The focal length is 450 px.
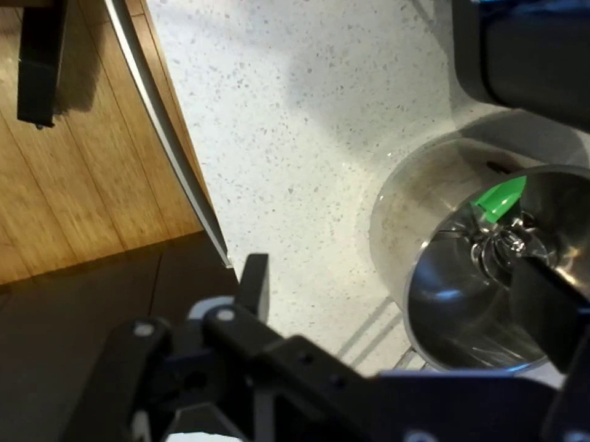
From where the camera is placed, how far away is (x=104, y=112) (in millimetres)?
1218

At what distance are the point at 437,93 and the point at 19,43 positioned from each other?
3.766ft

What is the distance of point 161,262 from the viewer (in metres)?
1.29

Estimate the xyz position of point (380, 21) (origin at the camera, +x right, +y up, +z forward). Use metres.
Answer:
(0.061, 0.142, 0.320)

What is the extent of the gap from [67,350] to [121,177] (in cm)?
49.9

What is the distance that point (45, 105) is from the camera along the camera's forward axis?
1090 millimetres

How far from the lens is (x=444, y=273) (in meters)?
0.41

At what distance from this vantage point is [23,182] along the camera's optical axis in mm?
1261

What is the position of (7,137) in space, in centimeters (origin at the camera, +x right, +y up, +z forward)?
(-75.2, 22.0, 120.3)

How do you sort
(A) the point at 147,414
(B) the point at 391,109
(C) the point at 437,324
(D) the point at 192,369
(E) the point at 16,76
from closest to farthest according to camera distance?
(A) the point at 147,414
(D) the point at 192,369
(B) the point at 391,109
(C) the point at 437,324
(E) the point at 16,76

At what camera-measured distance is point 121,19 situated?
0.37m

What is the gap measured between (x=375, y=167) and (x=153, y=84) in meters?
0.21

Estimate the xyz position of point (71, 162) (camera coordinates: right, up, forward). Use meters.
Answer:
(-0.615, 0.162, 1.260)

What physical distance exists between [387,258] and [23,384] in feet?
3.10

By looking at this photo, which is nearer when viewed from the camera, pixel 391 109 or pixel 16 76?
pixel 391 109

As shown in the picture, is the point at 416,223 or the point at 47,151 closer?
the point at 416,223

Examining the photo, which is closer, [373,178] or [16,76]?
[373,178]

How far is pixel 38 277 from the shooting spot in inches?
53.46

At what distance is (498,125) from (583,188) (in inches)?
3.27

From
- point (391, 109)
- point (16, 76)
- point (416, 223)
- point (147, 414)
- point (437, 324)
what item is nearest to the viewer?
point (147, 414)

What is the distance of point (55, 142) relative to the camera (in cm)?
123.1

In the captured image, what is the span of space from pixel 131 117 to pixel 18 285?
60.3cm

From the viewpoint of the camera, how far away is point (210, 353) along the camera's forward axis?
4.37 inches
